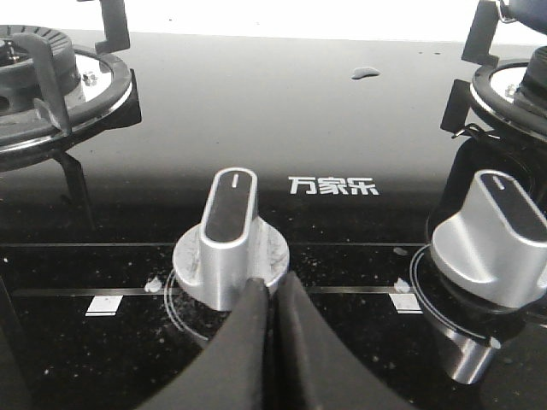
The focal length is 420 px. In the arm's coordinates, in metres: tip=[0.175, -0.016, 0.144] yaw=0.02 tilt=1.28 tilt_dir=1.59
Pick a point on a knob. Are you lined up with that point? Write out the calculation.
Knob: at (232, 248)
Where the gripper would land if it went straight down: (269, 382)
Error right in the picture: about -0.013 m
Error up in the picture: about 0.018 m
Picture right, in the arm's axes = (cos(yaw), sin(yaw)) = (cos(0.02), sin(0.02)) = (1.000, 0.020)
Picture up, in the arm's axes = (-sin(yaw), cos(yaw)) = (-0.020, 1.000)
Move = error right * picture right + error up * picture up = -0.013 * (1.000, 0.020) + 0.018 * (-0.020, 1.000) = (-0.013, 0.018) m
Target = tip + move = (0.175, -0.016) + (-0.013, 0.018) = (0.162, 0.002) m
Distance to move = sqrt((-0.013)^2 + 0.018^2) = 0.022 m
Lined up (within 0.02 m)? 0.022 >= 0.02, so no
